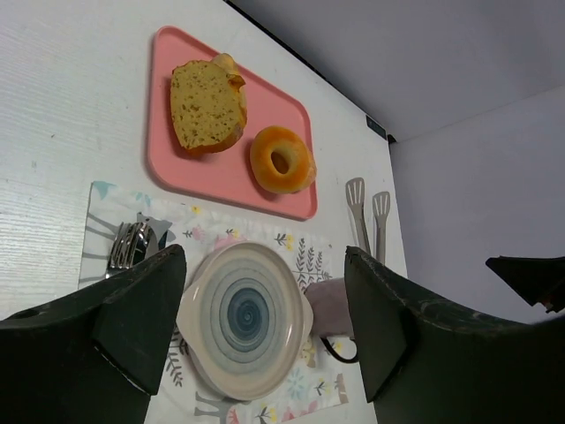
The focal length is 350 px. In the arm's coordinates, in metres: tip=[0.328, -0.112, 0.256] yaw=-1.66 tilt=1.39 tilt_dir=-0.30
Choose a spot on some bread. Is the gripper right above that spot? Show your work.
Bread: pixel (283, 165)
Where the gripper would land: (65, 308)
Error right in the picture ≈ 0.223 m
Error up in the picture ≈ 0.221 m
Picture right, in the arm's axes = (cos(yaw), sin(yaw)) = (cos(-1.66), sin(-1.66)) = (-0.089, -0.996)
Picture up, in the arm's axes = (-sin(yaw), cos(yaw)) = (0.996, -0.089)
Move = error right * picture right + error up * picture up = 0.223 * (-0.089, -0.996) + 0.221 * (0.996, -0.089) = (0.200, -0.242) m
Target = tip + move = (0.328, -0.112) + (0.200, -0.242) = (0.528, -0.354) m
Distance to move = sqrt(0.200^2 + (-0.242)^2) = 0.314 m
Lined up (within 0.02 m)? 0.314 >= 0.02, so no
